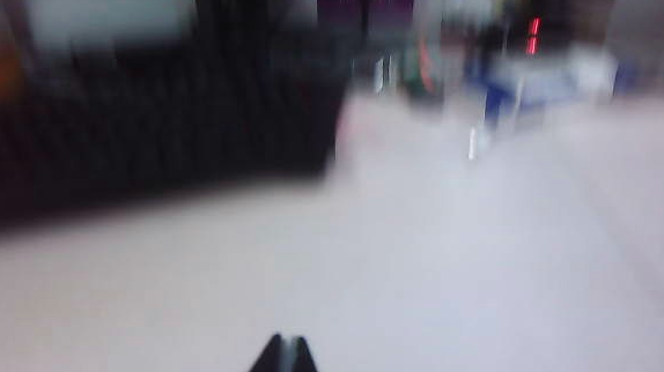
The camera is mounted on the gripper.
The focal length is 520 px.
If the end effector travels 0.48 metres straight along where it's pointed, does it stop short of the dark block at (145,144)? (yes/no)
No
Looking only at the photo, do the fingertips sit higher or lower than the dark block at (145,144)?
Lower
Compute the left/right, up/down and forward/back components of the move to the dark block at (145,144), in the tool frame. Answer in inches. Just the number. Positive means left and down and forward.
(6.0, 5.4, 12.1)
